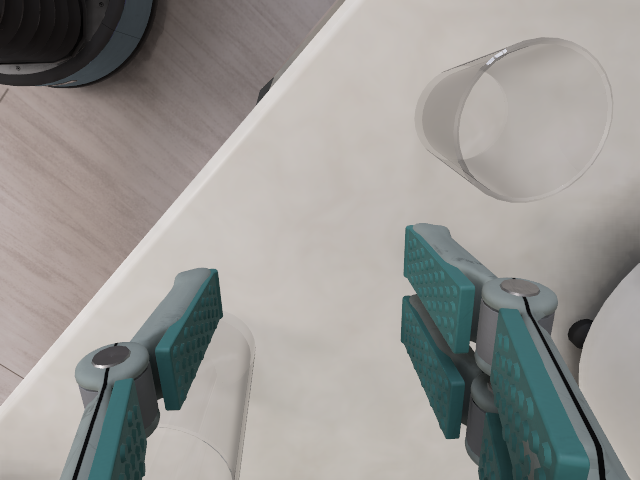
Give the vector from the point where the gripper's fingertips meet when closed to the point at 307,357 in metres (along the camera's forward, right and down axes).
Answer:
(0.171, -0.007, 0.063)

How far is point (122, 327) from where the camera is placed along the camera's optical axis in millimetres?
287

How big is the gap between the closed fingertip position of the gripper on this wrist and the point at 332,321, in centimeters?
16.5

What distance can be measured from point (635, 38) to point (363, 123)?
0.16 meters

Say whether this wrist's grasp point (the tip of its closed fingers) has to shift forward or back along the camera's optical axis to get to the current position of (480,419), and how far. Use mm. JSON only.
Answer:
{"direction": "back", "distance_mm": 33}

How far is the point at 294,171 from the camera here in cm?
25.4

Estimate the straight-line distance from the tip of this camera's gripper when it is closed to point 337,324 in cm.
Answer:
16.7

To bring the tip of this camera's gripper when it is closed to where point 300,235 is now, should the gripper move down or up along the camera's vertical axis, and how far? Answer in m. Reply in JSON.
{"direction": "up", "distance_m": 0.025}

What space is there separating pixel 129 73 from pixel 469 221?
1.07m

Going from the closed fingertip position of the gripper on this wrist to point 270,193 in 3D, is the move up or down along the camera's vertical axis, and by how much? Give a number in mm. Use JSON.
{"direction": "up", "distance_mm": 51}

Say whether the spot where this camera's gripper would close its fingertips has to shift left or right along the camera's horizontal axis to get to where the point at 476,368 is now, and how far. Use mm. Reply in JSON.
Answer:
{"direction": "right", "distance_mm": 43}

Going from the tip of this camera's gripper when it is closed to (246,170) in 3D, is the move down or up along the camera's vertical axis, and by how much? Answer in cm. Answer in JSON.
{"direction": "up", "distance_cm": 6.5}

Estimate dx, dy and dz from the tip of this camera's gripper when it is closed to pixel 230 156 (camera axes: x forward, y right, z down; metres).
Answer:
(0.122, -0.052, -0.073)

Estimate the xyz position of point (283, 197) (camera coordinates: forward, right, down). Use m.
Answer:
(0.259, -0.023, -0.027)

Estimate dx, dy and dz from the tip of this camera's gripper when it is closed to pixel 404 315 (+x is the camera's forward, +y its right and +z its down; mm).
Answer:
(16, 32, 4)

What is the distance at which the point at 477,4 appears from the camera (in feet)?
0.74

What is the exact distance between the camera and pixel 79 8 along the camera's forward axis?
778mm

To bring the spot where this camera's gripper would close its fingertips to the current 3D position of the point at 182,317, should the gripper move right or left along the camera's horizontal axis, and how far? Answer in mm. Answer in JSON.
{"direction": "left", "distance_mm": 34}

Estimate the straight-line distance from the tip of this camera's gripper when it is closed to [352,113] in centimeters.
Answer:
15.2

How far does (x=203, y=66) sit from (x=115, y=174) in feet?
1.27
